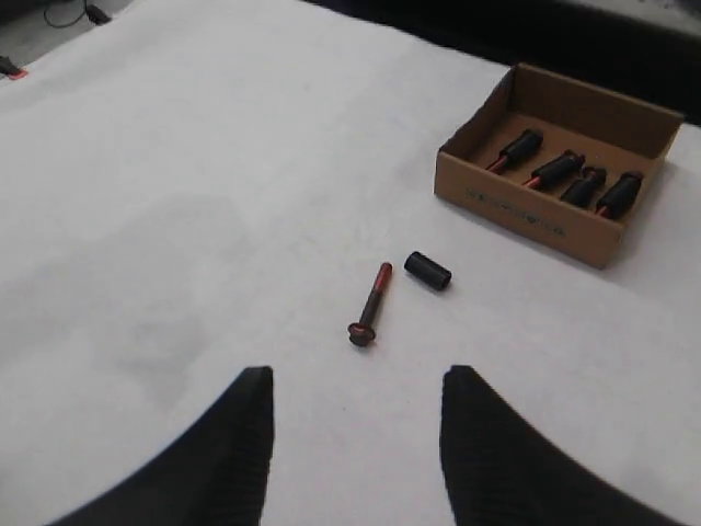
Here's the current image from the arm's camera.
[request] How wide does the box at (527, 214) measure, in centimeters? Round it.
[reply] 15
